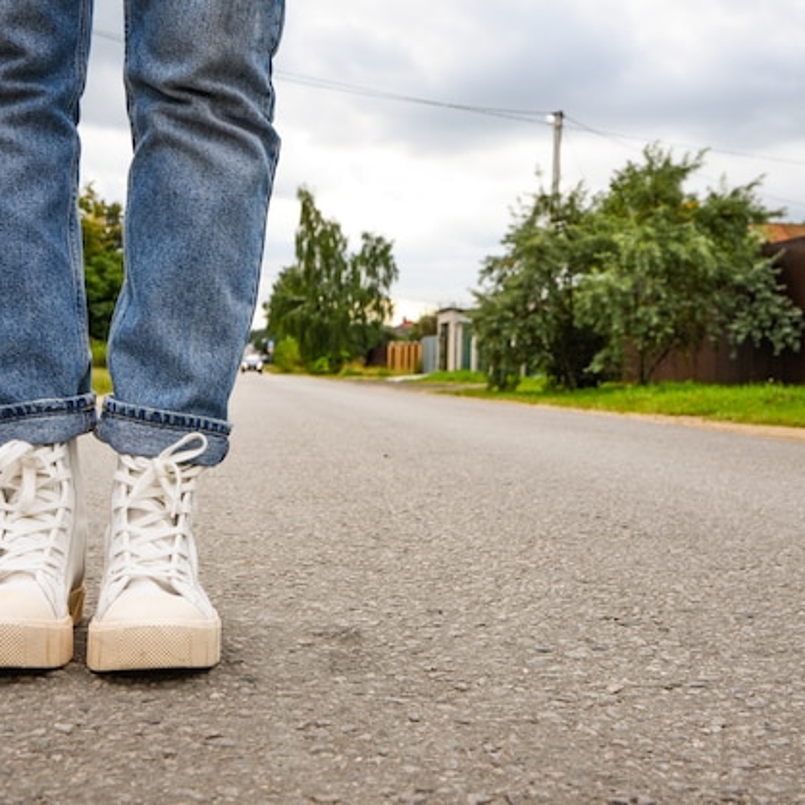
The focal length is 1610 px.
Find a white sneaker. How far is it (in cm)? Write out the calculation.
Position in the image: (155, 571)
Edges: (149, 667), (168, 447)
Apparent size = sqrt((168 - 149)^2 + (667 - 447)^2) = 221 px
Actual size: about 16.6 cm
Distance from the camera = focal length * actual size / apparent size = 1610 * 16.6 / 221 = 120.9 cm
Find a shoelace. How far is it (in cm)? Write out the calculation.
Position in the image: (156, 519)
Edges: (114, 597), (187, 434)
Apparent size = sqrt((187 - 114)^2 + (597 - 434)^2) = 179 px
Actual size: about 13.9 cm
Distance from the camera = focal length * actual size / apparent size = 1610 * 13.9 / 179 = 125.0 cm
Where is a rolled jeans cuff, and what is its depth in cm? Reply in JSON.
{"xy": [25, 422], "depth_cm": 124.7}
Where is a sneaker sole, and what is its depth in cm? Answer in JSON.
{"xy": [6, 642], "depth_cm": 113.8}
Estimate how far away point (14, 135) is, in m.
1.270
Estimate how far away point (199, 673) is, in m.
1.169
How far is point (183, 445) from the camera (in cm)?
127.3
